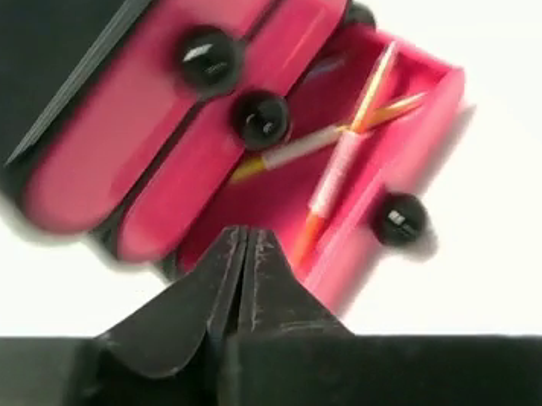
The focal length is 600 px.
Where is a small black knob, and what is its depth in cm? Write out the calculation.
Position in the image: (262, 122)
Opposite edges: (261, 91), (261, 149)
Apparent size = 149 - 91 = 58 px
Real size: about 2.8 cm
Distance = focal length * real size / apparent size = 600 * 2.8 / 58 = 29.0 cm
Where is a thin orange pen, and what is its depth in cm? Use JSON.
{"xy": [323, 198], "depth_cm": 34.7}
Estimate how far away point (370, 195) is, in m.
0.302
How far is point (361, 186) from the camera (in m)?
0.350
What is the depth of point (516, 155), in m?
0.340
